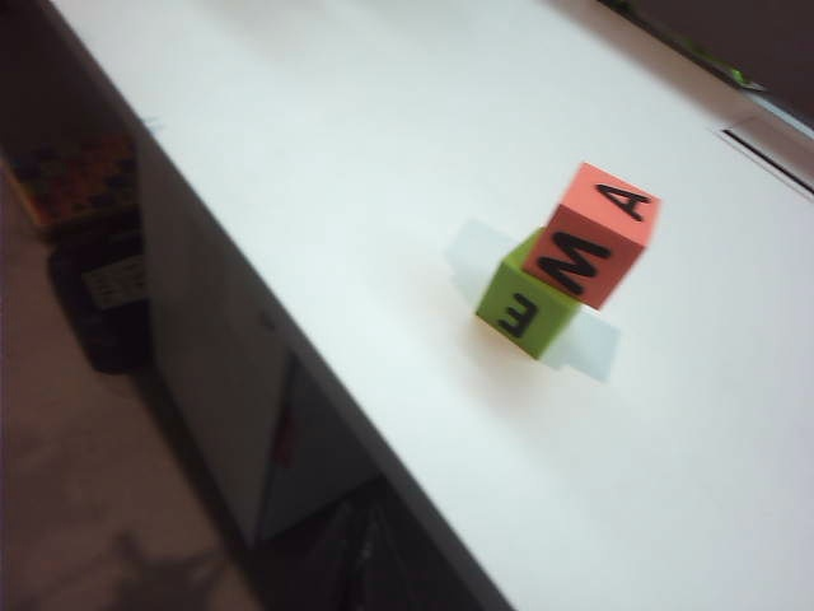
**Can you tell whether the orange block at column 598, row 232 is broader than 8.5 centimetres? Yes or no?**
No.

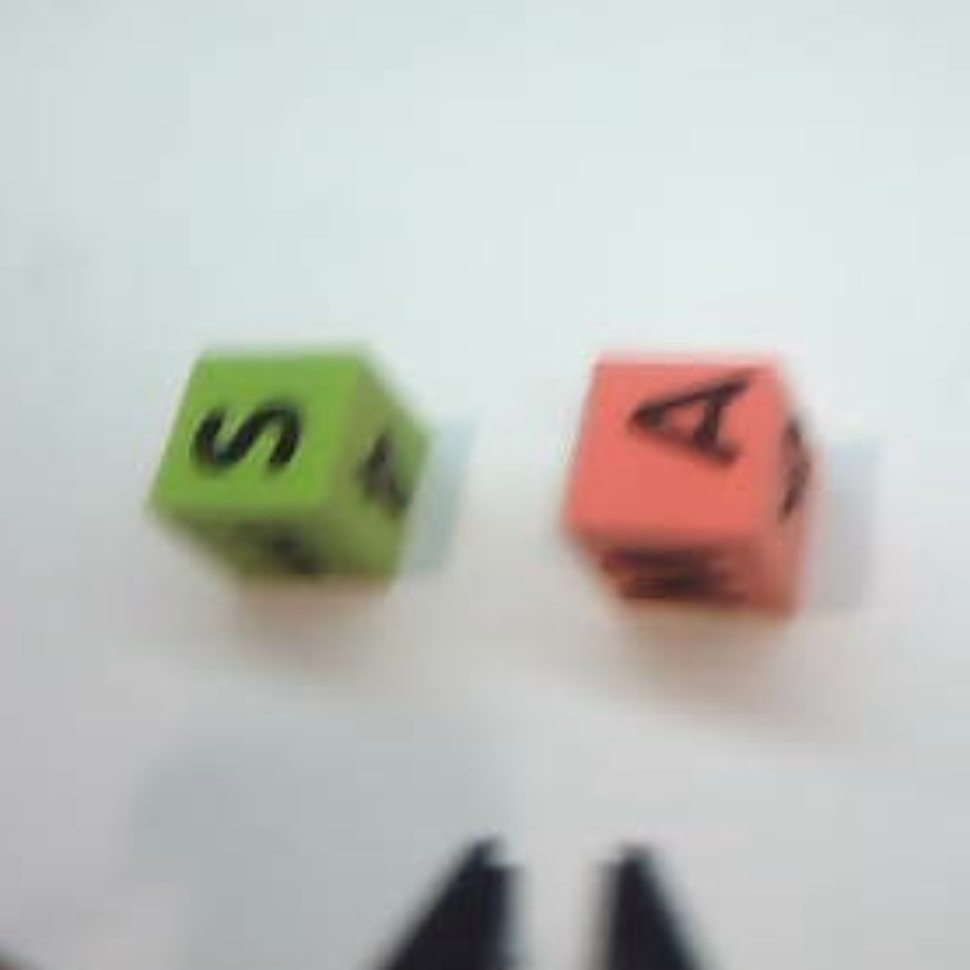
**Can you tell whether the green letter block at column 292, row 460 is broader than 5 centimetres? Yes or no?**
Yes.

